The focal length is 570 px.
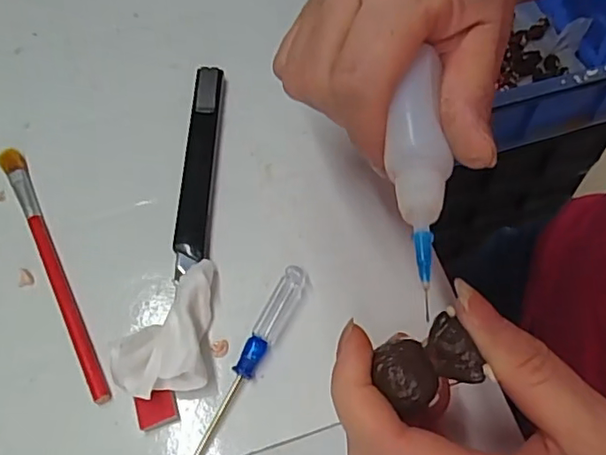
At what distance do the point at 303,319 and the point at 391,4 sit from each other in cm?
13.8

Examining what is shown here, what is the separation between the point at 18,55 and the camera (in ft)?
1.159

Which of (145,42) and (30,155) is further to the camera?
(145,42)

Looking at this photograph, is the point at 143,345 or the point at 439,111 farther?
the point at 143,345

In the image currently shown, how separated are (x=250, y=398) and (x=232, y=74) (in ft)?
0.619

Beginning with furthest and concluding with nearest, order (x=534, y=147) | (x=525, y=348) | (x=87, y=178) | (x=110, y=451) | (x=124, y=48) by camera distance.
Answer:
1. (x=534, y=147)
2. (x=124, y=48)
3. (x=87, y=178)
4. (x=110, y=451)
5. (x=525, y=348)

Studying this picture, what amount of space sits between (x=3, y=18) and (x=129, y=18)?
2.84 inches

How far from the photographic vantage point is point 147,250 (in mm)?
279

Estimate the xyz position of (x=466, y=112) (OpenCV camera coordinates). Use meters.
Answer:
(0.054, -0.038, 0.186)

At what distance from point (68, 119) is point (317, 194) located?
0.474 feet

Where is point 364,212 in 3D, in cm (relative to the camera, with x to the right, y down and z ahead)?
(3.1, -0.7, 28.2)

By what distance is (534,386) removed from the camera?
0.169 metres

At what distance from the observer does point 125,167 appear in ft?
1.008

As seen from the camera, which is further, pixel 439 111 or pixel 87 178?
pixel 87 178

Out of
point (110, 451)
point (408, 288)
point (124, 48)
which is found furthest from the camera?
point (124, 48)

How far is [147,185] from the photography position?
0.299 m

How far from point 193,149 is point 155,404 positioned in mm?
133

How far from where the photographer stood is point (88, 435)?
23.9 centimetres

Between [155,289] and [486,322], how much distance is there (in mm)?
155

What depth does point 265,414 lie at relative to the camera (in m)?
0.239

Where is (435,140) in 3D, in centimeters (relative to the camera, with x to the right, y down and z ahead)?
(4.6, -3.0, 19.6)

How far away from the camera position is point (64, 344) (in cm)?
25.8

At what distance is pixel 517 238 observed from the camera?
1.508ft
